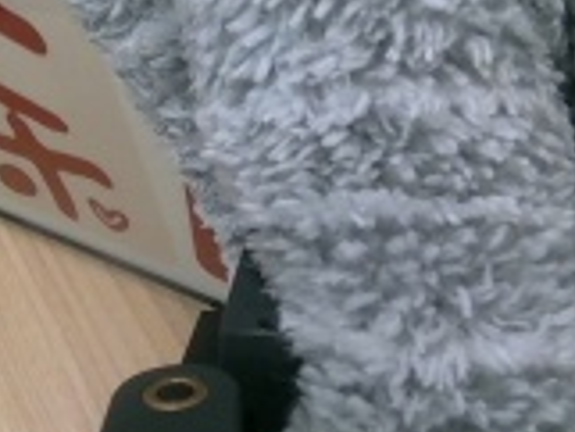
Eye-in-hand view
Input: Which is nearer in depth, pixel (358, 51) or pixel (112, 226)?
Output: pixel (358, 51)
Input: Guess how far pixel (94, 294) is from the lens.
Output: about 22.3 cm
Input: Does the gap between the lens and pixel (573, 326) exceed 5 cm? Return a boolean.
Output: true
